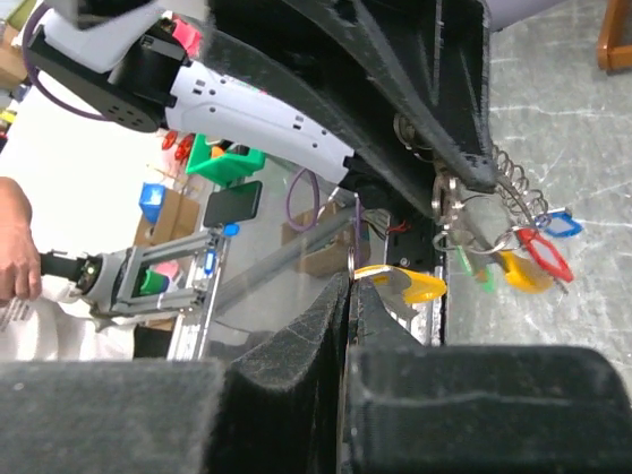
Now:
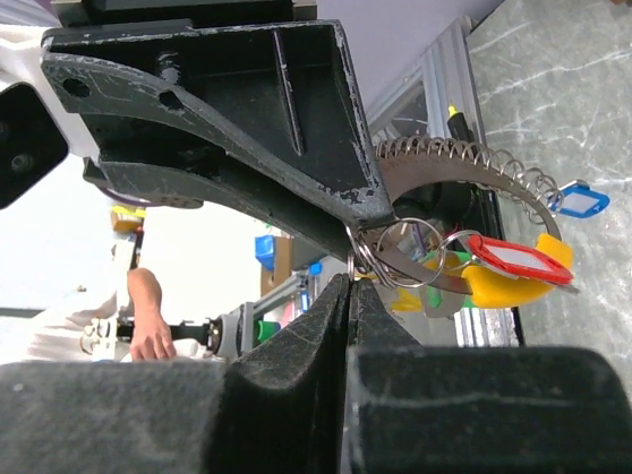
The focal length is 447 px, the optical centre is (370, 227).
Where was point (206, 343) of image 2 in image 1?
[77, 280]
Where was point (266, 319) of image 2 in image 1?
[155, 270]
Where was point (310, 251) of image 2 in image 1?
[230, 211]
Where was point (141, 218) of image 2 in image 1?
[7, 123]
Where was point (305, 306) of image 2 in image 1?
[209, 266]
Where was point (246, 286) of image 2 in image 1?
[119, 232]
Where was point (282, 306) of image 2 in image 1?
[179, 259]
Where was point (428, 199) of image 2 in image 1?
[394, 189]
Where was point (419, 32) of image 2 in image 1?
hidden
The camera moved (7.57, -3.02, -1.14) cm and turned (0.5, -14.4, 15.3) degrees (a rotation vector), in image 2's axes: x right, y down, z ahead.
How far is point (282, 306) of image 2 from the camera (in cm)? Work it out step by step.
Same point in image 1: (179, 259)
Lens distortion: small
Without the rotation = (179, 259) rotated by (-0.5, 14.4, -15.3) degrees = (314, 292)
Disparity in x = 314 - 282 = 32 px
Pixels from centre = 314 - 370 = -56 px
Depth = (focal length * move right - pixels from centre * move ahead) / disparity = (447 * 7.57 - (-56) * (-1.14)) / 32 = (3383.79 - 63.84) / 32 = 3319.95 / 32 = 103.7 cm
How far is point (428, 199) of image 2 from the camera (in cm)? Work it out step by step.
Same point in image 1: (394, 189)
Lens distortion: small
Without the rotation = (394, 189) rotated by (-0.5, 14.4, -15.3) degrees = (498, 171)
Disparity in x = 498 - 428 = 70 px
Pixels from centre = 498 - 370 = 128 px
Depth = (focal length * move right - pixels from centre * move ahead) / disparity = (447 * 7.57 - 128 * (-1.14)) / 70 = (3383.79 - (-145.92)) / 70 = 3529.71 / 70 = 50.4 cm
